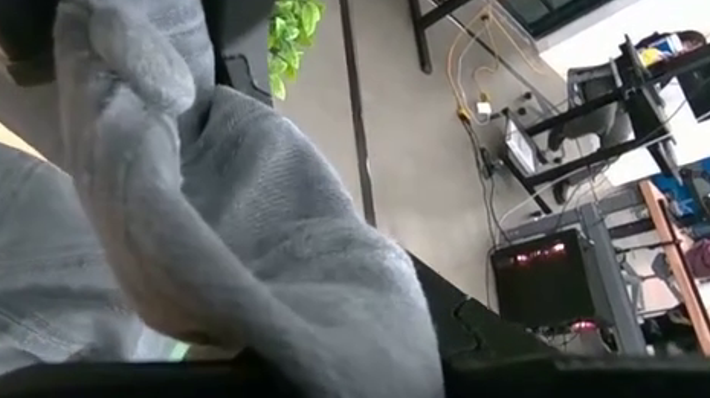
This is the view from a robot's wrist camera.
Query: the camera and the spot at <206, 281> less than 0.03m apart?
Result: No.
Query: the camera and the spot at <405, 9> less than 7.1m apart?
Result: Yes.
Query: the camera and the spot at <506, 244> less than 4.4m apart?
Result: Yes.
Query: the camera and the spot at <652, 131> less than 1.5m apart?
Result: No.
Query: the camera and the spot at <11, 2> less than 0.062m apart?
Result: No.
